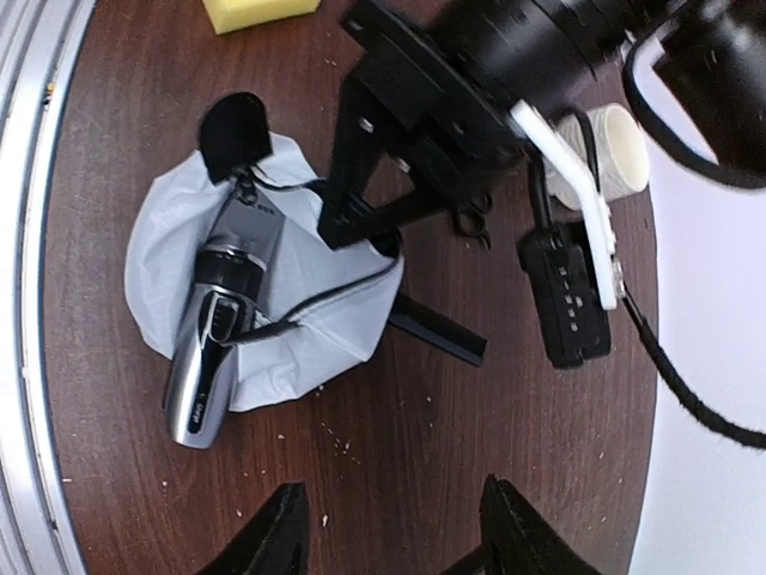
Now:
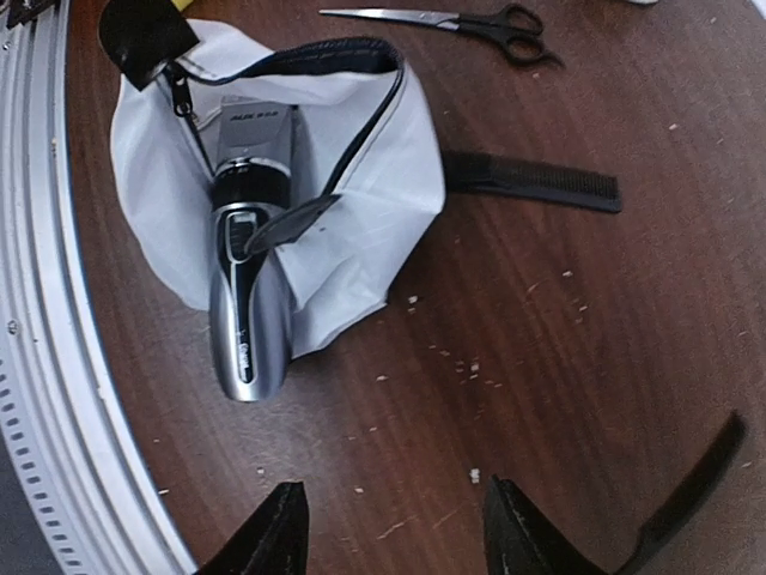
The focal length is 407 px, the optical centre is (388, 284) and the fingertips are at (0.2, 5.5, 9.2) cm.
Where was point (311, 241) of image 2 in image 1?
[266, 342]
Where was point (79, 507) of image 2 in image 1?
out of view
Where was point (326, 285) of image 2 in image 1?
[263, 372]
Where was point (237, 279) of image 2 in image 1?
[207, 350]
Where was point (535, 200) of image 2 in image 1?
[427, 342]
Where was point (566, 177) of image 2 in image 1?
[455, 334]
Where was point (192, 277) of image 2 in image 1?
[164, 327]
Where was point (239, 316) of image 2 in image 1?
[202, 381]
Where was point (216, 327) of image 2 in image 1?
[175, 377]
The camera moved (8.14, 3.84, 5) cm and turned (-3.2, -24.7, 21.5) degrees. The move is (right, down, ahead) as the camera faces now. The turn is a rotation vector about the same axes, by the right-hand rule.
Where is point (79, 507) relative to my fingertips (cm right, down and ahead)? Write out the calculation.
Same point in image 1: out of view, so can't triangulate
Depth ~ 19.0 cm
Right of the camera ~ -20.9 cm
Down from the camera ~ 15.0 cm
Offset = (right, down, depth) - fingertips = (-20.9, 15.0, 19.0) - (0.2, 5.5, 9.2) = (-21.1, 9.5, 9.8) cm
If I closed now, would that point be between the fingertips? no
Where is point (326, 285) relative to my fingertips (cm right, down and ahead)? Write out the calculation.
Same point in image 1: (263, 372)
Lens distortion: small
With the camera's turn undone = (263, 372) rotated by (3.2, 24.7, -21.5) degrees = (474, 353)
Parallax in x = 474 - 326 = 148 px
Pixels from centre = 474 - 388 = 86 px
Depth = (focal length * move right - pixels from centre * move ahead) / parallax = (407 * 8.14 - 86 * 5) / 148 = (3312.98 - 430) / 148 = 2882.98 / 148 = 19.5 cm
Right of the camera = (x - centre x) * depth / focal length = (326 - 388) * 19.5 / 407 = -3.0 cm
Down from the camera = (y - centre y) * depth / focal length = (285 - 284) * 19.5 / 407 = 0.0 cm
Offset = (right, down, depth) - fingertips = (-3.0, 0.0, 19.5) - (0.2, 5.5, 9.2) = (-3.2, -5.5, 10.3) cm
If I closed now, would that point be between the fingertips? no
